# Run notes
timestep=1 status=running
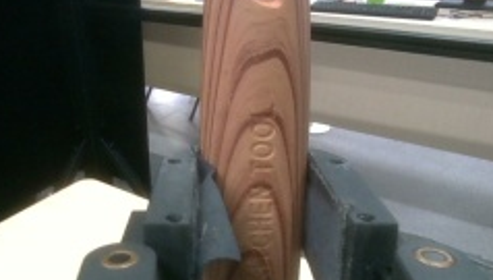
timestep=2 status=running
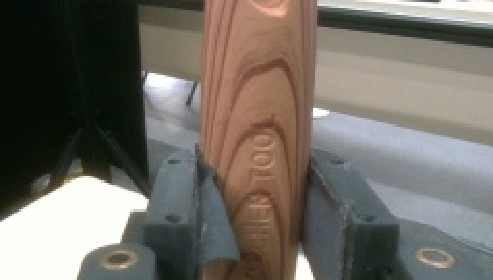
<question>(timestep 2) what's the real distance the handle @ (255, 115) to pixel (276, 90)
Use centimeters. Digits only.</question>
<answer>0.6</answer>
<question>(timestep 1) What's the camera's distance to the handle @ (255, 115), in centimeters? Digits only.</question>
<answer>9.3</answer>
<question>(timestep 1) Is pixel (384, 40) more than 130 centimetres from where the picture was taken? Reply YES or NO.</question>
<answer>NO</answer>
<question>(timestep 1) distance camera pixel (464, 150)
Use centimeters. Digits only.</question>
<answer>149.8</answer>
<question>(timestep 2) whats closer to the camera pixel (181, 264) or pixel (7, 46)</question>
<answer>pixel (181, 264)</answer>
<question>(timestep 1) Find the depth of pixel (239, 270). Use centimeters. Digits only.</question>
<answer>10.0</answer>
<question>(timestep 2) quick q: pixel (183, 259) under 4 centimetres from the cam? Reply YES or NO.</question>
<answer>NO</answer>
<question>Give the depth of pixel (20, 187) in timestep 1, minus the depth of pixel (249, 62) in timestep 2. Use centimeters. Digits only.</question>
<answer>134.7</answer>
